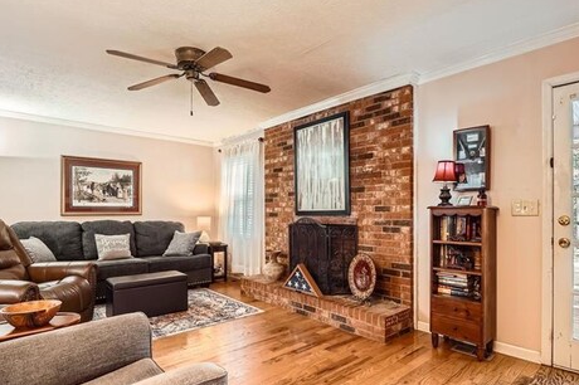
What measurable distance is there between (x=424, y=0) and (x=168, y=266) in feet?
13.4

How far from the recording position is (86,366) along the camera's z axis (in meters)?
1.39

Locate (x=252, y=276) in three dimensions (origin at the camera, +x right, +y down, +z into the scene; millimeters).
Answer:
(-519, 1197, 4816)

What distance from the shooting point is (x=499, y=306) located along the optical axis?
259 cm

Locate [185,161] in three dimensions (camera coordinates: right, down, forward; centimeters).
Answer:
(-179, -52, 605)

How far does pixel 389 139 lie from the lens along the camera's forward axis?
3349mm

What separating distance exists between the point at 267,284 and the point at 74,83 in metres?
2.93

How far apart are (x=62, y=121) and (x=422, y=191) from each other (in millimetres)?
4777

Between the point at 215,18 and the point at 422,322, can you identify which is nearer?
the point at 215,18

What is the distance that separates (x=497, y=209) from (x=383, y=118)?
1.37 metres

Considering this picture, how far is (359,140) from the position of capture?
3622 mm

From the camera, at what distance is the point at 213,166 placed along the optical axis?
6.36 m

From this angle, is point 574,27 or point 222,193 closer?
point 574,27

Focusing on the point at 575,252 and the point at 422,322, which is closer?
the point at 575,252

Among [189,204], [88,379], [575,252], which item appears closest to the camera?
[88,379]

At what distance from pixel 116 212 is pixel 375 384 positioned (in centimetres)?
459

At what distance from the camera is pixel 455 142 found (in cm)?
290

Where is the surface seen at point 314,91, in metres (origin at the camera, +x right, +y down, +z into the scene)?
(0.27, -1.06, 3.68)

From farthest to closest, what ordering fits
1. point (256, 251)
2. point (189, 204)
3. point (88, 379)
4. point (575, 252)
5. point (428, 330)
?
1. point (189, 204)
2. point (256, 251)
3. point (428, 330)
4. point (575, 252)
5. point (88, 379)

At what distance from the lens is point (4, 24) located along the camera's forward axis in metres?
2.44

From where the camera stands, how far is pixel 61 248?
4407 millimetres

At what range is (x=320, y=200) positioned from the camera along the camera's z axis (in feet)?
13.2

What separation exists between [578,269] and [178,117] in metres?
4.53
